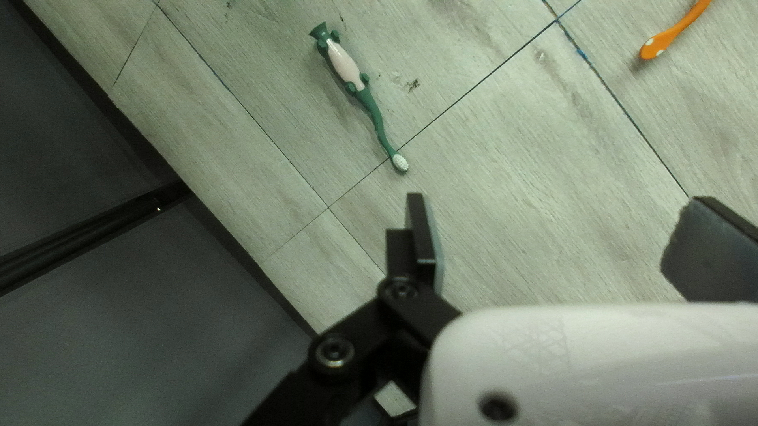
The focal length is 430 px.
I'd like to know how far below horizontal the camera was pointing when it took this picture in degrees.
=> about 58°
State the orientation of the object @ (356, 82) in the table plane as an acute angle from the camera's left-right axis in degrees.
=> about 56°
